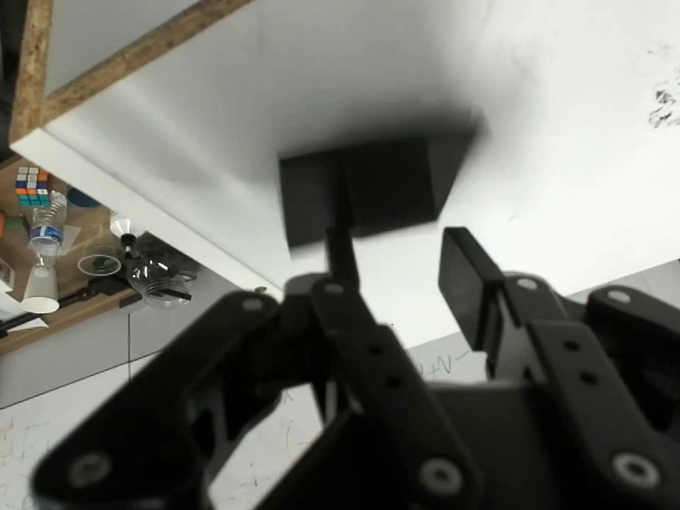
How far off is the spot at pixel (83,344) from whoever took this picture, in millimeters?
1854 mm
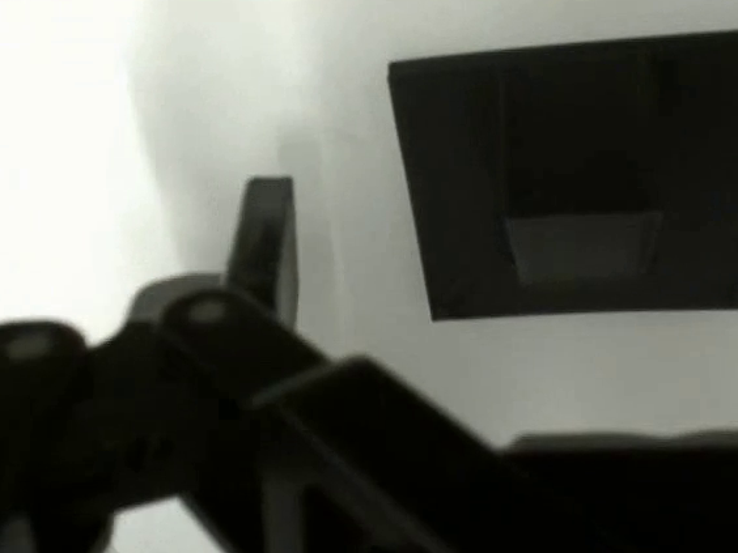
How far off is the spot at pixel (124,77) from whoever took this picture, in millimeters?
207 mm
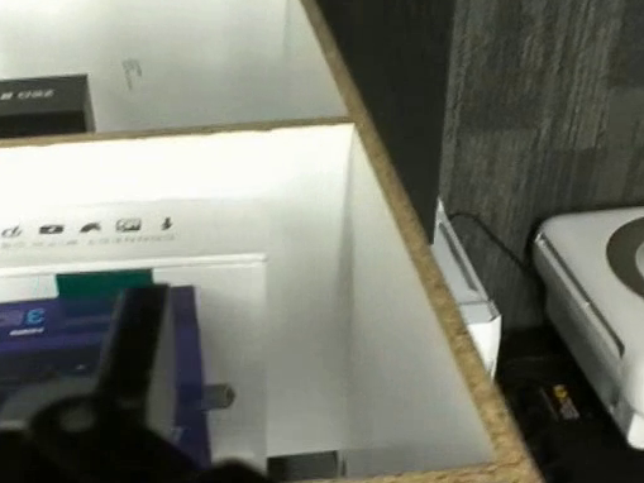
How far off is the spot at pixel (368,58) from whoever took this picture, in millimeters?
893 mm
